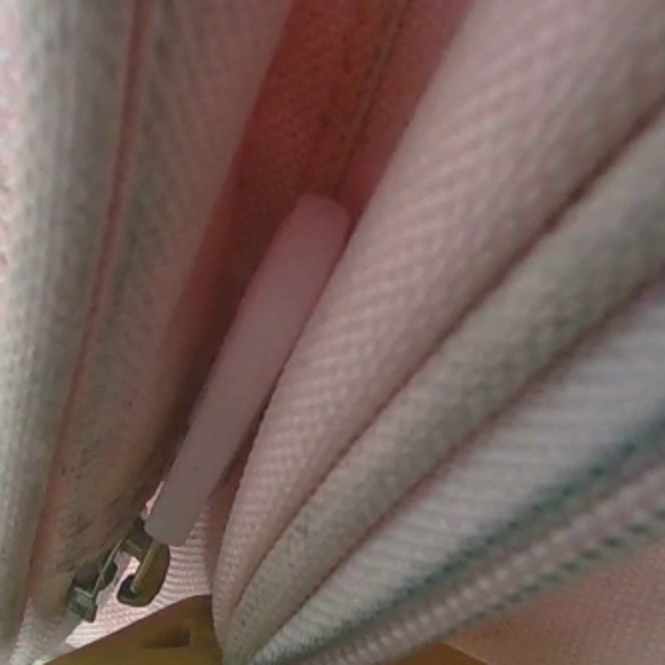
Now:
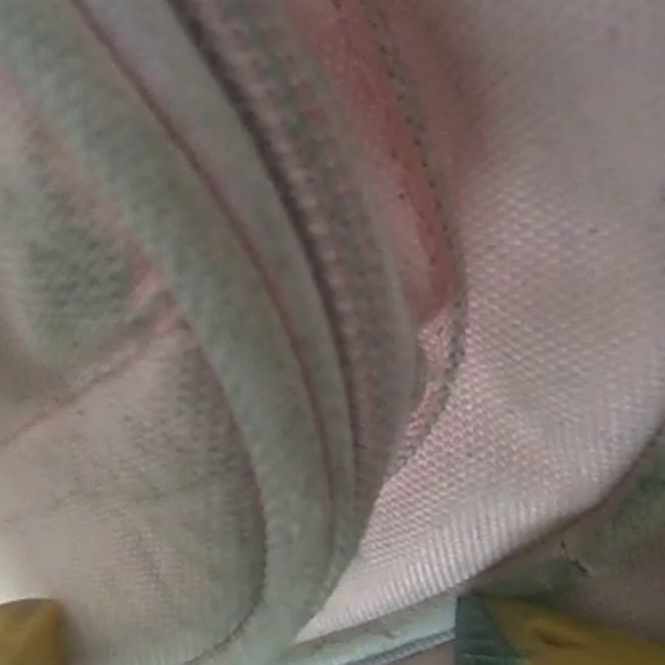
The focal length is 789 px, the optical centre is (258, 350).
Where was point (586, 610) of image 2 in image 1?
moved
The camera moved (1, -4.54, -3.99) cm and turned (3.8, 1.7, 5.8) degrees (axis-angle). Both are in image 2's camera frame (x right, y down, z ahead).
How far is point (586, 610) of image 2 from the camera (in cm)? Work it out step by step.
Match in image 1: it moved, so can't triangulate
Depth by eye ~ 8.3 cm
